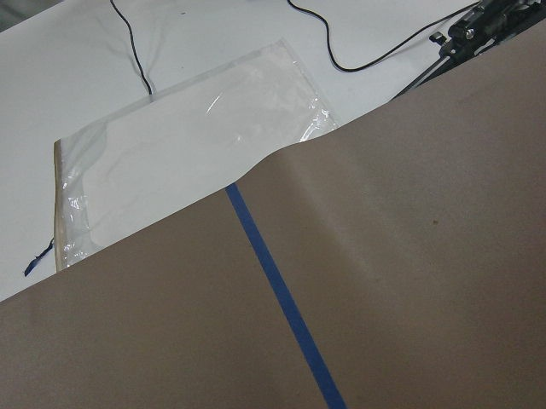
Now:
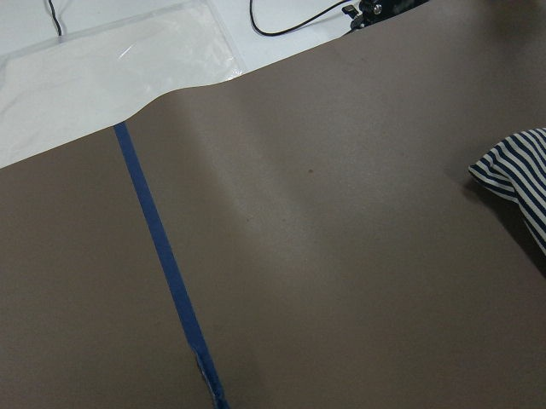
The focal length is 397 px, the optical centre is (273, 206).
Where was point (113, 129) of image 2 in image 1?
[225, 191]
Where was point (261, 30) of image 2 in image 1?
[342, 66]
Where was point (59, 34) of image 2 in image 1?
[149, 93]
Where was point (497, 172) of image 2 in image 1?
out of view
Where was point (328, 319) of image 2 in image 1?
[483, 390]
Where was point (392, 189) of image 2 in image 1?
[532, 237]
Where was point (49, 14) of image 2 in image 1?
[138, 74]
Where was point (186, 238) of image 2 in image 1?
[314, 301]
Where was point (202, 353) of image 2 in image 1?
out of view
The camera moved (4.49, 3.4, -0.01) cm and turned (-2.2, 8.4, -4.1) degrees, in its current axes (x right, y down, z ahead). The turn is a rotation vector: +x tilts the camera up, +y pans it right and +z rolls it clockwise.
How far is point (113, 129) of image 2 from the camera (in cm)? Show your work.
In image 1: (225, 191)
Lens distortion: small
Corrected for the turn = (225, 191) rotated by (2.2, -8.4, 4.1) degrees = (166, 169)
Disparity in x = 166 - 113 = 53 px
Pixels from centre = 166 - 273 = -107 px
Depth = (focal length * move right - pixels from centre * move ahead) / disparity = (397 * 4.49 - (-107) * (-0.01)) / 53 = (1782.53 - 1.07) / 53 = 1781.46 / 53 = 33.6 cm
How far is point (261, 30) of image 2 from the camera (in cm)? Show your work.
In image 1: (342, 66)
Lens distortion: small
Corrected for the turn = (342, 66) rotated by (2.2, -8.4, 4.1) degrees = (294, 54)
Disparity in x = 294 - 261 = 33 px
Pixels from centre = 294 - 273 = 21 px
Depth = (focal length * move right - pixels from centre * move ahead) / disparity = (397 * 4.49 - 21 * (-0.01)) / 33 = (1782.53 - (-0.21)) / 33 = 1782.74 / 33 = 54.0 cm
